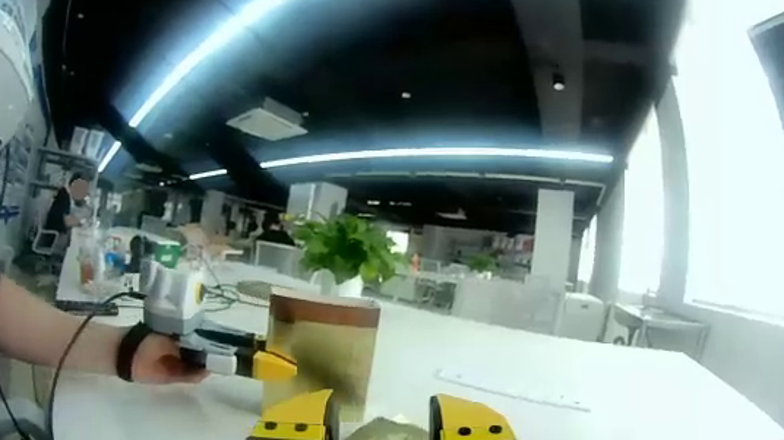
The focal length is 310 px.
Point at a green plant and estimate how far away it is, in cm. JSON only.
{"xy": [347, 246], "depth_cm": 92.9}
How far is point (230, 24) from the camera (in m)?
1.958
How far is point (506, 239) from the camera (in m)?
5.393
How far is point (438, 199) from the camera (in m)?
5.729
